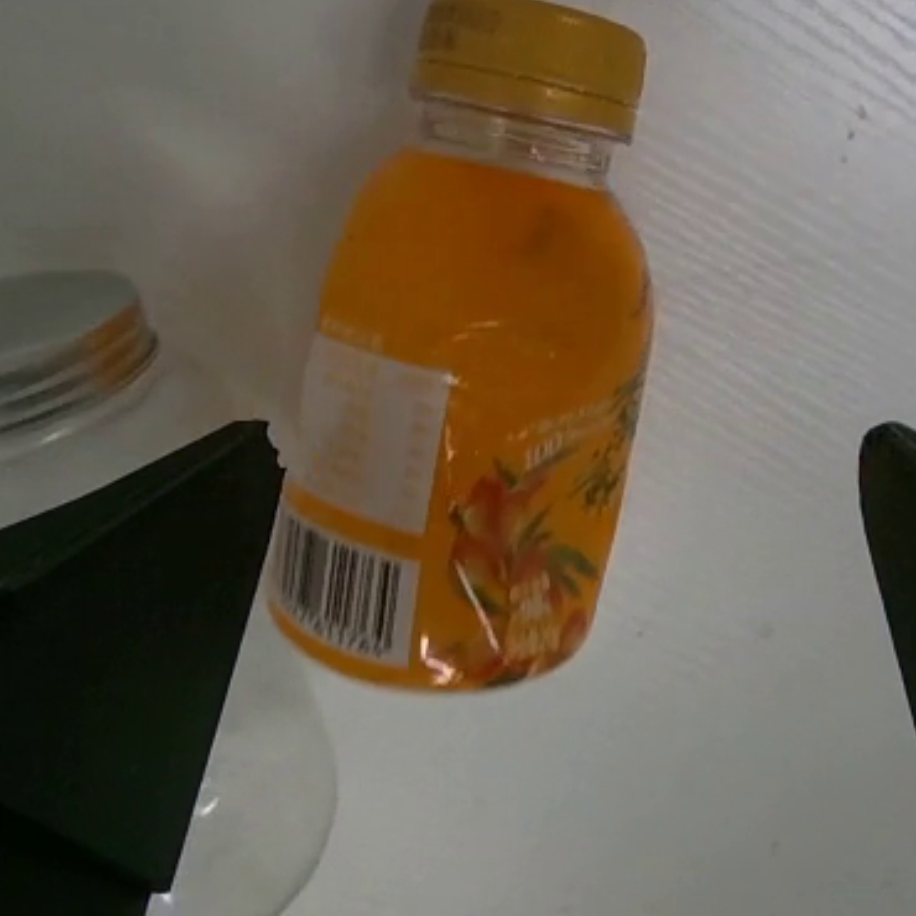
If the photo were read like a map with north at the top, which of the cap seen at [501, 50] or the bottle seen at [483, 332] would be further north?
the cap

Cutting away the image from the bottom up, is the bottle seen at [483, 332] gone before the cap seen at [501, 50]?
yes

